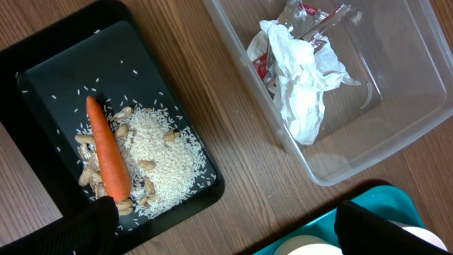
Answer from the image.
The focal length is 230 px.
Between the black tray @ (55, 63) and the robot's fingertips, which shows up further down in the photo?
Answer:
The robot's fingertips
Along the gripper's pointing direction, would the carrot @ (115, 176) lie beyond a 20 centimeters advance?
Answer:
No
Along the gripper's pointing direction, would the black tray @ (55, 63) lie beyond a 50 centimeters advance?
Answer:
No
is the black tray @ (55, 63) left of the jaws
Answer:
Yes
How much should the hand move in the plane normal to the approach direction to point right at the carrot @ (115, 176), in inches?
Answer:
Left by 5.4 inches, down by 4.1 inches
